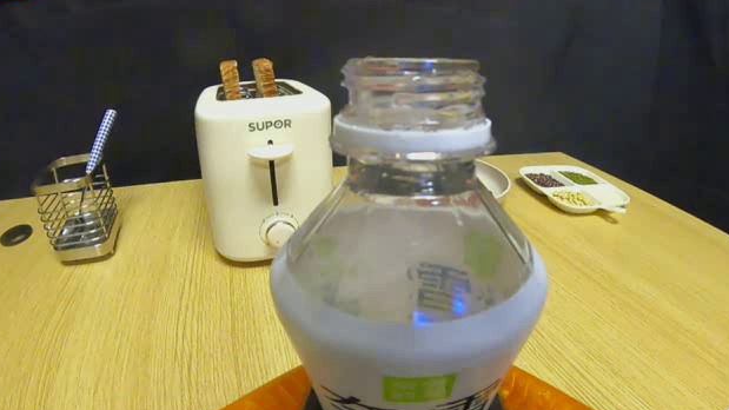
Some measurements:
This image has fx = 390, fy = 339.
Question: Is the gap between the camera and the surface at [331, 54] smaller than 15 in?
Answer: No.

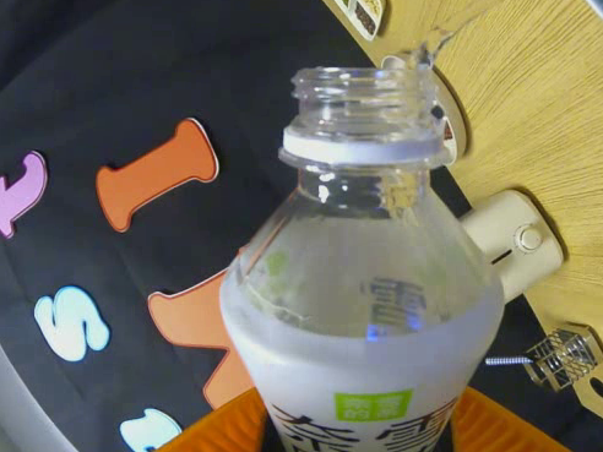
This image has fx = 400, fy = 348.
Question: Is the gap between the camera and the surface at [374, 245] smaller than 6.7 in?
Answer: Yes.

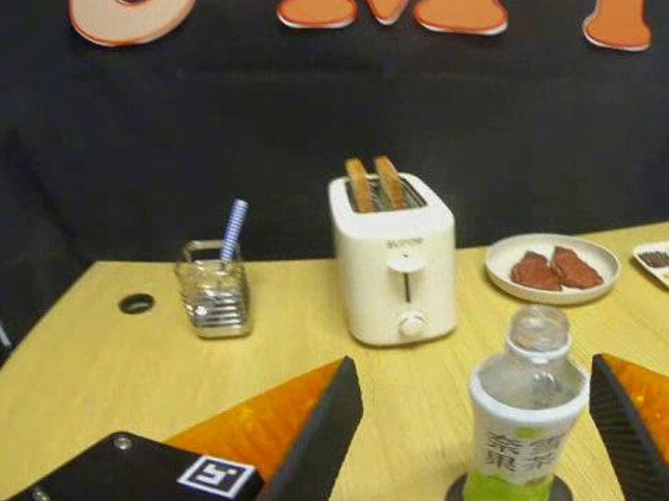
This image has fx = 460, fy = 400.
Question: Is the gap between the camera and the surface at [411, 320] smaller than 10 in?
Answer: No.

